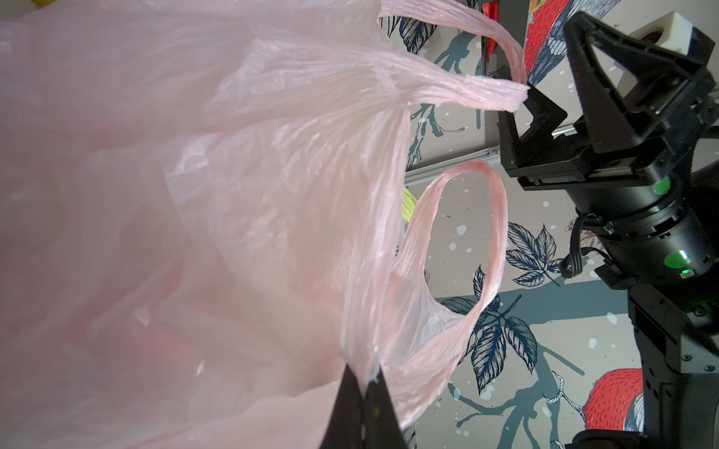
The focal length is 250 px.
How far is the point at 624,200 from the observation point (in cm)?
17.5

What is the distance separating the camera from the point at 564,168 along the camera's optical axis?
18.4cm

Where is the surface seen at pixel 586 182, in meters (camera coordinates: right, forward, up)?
(0.163, 0.179, 0.025)

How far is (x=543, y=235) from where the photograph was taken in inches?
29.64

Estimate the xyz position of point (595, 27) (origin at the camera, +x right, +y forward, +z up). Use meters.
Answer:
(0.141, 0.149, 0.106)

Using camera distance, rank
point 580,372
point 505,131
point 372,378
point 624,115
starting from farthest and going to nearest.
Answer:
1. point 580,372
2. point 505,131
3. point 624,115
4. point 372,378

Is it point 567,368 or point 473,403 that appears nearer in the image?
point 567,368

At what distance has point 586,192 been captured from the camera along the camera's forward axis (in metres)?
0.189

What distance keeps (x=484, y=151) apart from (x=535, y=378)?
654 mm

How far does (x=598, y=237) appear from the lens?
0.685 ft

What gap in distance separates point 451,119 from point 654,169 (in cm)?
70.3

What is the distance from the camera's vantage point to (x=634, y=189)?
0.552ft

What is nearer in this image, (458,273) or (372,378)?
(372,378)

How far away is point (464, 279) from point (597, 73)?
29.05 inches

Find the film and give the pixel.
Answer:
(364, 385)

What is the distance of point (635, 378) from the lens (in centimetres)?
59.0

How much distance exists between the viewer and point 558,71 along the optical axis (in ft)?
2.075
